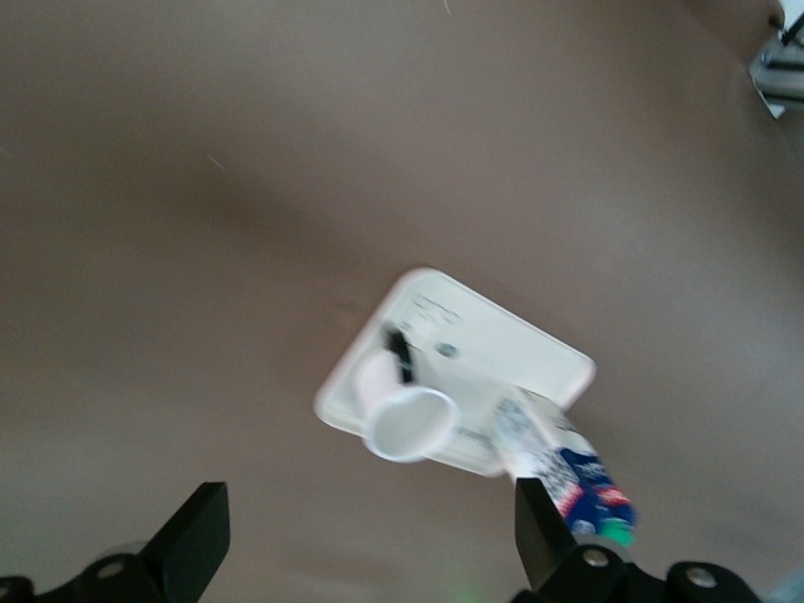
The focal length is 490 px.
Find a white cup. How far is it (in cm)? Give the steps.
Location: (411, 436)
Edges: (356, 380), (440, 448)
Size in the image = √((440 - 356)² + (448 - 380)²) = 108 px
Real size ≈ 11.7 cm
Depth = focal length × real size / size in the image = 490 × 11.7 / 108 = 53.1 cm
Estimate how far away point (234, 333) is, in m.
0.48
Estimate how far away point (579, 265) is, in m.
0.55
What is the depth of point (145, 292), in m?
0.43
